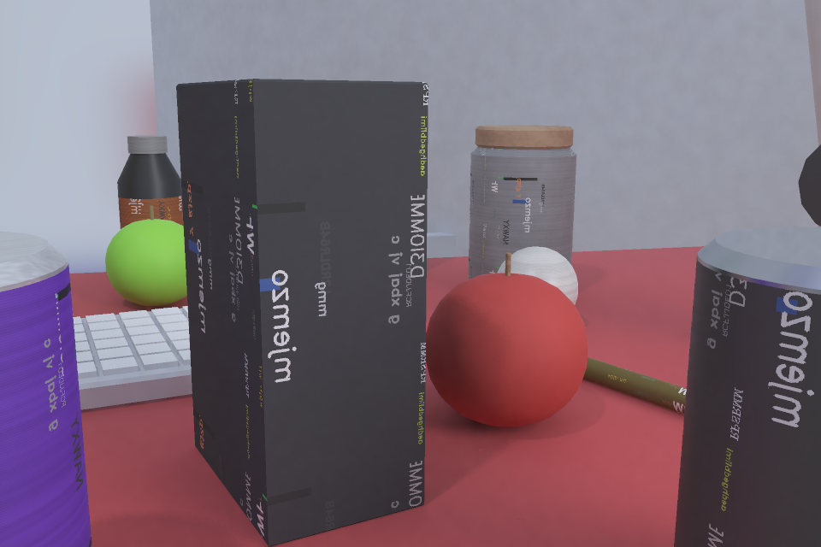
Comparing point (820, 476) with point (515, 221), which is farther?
point (515, 221)

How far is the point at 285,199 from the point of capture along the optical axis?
0.248 meters

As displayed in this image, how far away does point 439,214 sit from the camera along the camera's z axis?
142.62 inches

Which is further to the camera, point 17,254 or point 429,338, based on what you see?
point 429,338

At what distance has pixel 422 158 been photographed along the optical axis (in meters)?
0.269

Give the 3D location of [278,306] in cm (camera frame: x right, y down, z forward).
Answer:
(-4.1, 1.0, 25.4)

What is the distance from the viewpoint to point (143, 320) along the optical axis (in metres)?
0.479

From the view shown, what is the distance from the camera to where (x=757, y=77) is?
260.7 cm

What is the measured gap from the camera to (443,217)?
360.7 centimetres

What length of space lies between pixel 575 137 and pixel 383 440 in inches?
115.71

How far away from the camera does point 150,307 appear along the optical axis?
0.580 meters

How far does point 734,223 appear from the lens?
8.947ft

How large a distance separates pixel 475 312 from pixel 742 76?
2.605m

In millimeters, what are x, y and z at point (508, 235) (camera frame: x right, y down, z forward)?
(70, -27, 578)

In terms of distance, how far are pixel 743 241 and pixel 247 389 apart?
16.0cm

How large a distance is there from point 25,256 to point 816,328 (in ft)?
0.562
